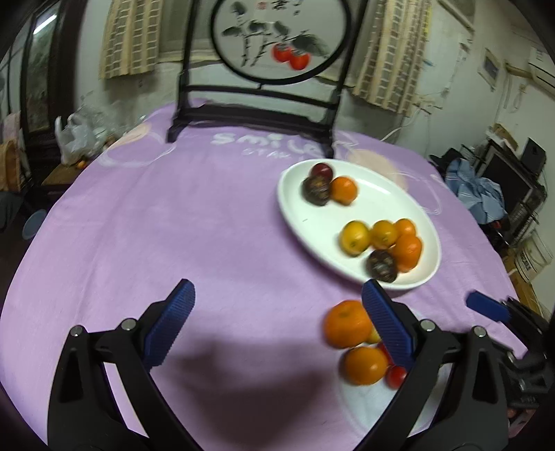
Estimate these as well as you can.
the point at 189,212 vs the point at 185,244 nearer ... The point at 185,244.
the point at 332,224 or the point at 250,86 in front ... The point at 332,224.
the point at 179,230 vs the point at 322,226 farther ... The point at 322,226.
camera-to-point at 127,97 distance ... 81.9 cm.
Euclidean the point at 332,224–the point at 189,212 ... 18.4 cm.
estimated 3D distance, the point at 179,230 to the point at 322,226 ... 17.5 cm.
